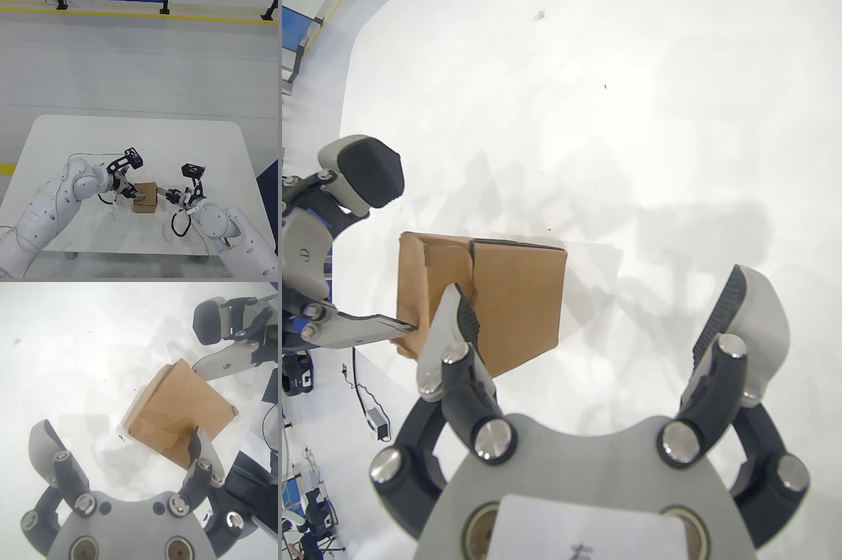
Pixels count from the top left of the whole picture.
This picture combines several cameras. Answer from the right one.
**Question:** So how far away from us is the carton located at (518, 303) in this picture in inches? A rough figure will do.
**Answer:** 6 inches.

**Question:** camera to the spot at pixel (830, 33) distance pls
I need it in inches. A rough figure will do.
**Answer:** 4 inches.

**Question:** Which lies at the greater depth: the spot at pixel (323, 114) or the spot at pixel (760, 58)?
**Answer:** The spot at pixel (323, 114).

